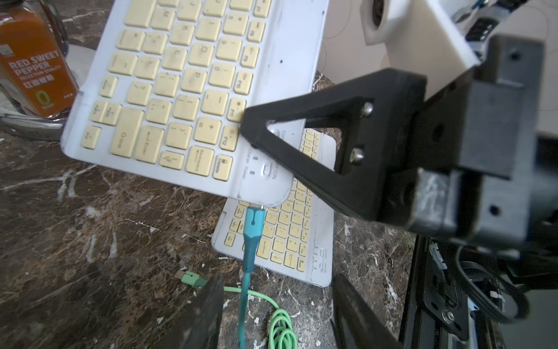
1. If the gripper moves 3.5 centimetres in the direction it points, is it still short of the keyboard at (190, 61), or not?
Yep
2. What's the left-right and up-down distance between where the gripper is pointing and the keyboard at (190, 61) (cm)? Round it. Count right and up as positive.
(-5, 9)
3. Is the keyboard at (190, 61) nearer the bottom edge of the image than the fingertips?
Nope
